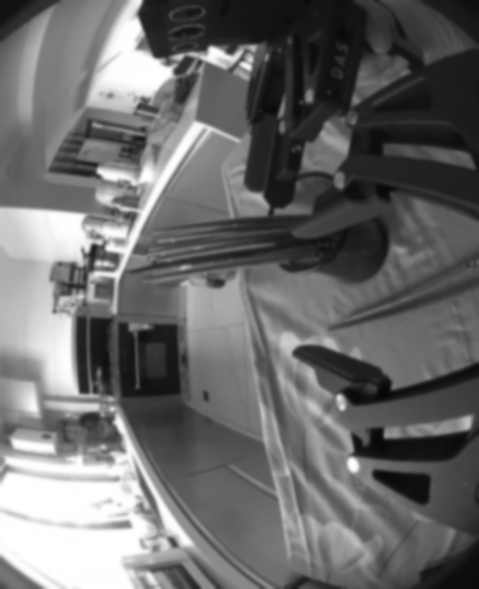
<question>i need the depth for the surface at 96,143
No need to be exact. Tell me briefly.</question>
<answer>About 257 centimetres.</answer>
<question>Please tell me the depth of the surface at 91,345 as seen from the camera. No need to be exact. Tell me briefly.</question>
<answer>208 centimetres or so.</answer>
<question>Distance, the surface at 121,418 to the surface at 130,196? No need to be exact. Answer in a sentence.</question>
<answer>I'd say 163 centimetres.</answer>
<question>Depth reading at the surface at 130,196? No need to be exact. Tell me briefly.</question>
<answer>Estimated at 113 centimetres.</answer>
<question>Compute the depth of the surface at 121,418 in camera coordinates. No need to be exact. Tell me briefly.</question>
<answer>144 centimetres from the camera.</answer>
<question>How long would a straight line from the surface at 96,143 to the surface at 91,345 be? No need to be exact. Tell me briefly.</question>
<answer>Approximately 314 centimetres.</answer>
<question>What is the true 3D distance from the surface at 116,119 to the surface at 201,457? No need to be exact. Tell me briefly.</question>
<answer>Straight line: 506 centimetres.</answer>
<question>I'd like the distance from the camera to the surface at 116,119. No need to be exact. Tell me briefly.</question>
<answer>Looks like 290 centimetres.</answer>
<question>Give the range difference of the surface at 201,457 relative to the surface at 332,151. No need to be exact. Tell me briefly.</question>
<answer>73 centimetres.</answer>
